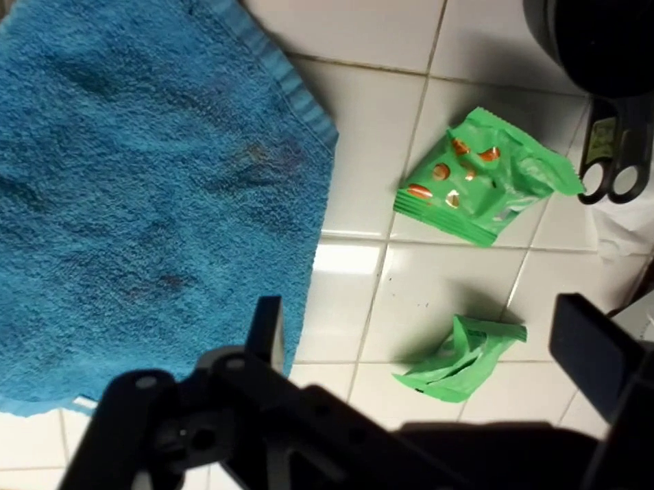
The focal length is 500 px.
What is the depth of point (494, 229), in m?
0.340
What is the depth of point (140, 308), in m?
0.315
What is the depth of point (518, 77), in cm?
30.3
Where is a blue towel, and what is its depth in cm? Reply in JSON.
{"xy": [106, 168], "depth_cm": 28.1}
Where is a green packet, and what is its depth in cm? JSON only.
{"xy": [487, 172], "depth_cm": 30.7}
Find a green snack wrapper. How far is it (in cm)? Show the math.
Pixel: (450, 374)
Edge pixels: (447, 339), (485, 379)
Span in pixels = √((485 - 447)² + (379 - 339)²) = 55 px
Actual span ≈ 4.5 cm
Depth = focal length × actual span / span in pixels = 500 × 4.5 / 55 = 40.9 cm
